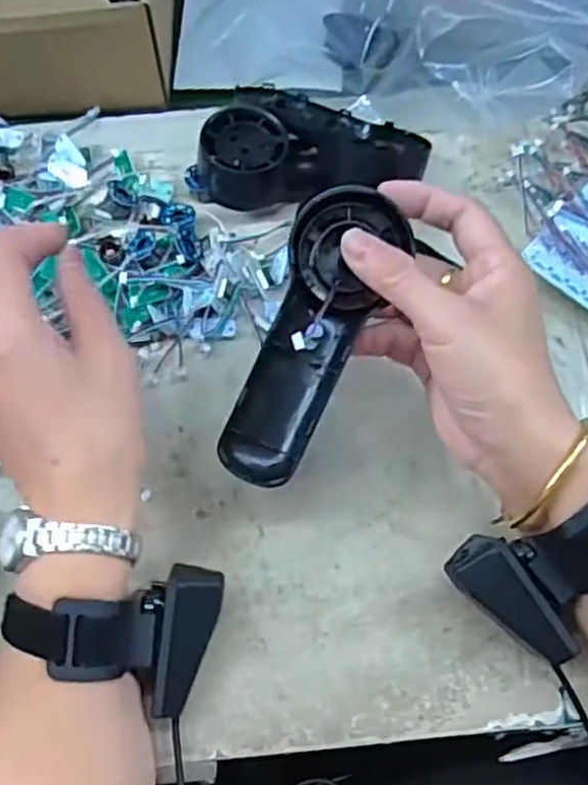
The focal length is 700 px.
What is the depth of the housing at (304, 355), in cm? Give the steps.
Edge pixels: (379, 191), (229, 472)
Actual size ≈ 16.1 cm
Size in pixels = √((379 - 229)² + (472 - 191)²) = 319 px
Distance = focal length · actual size / size in pixels = 700 · 16.1 / 319 = 35.3 cm
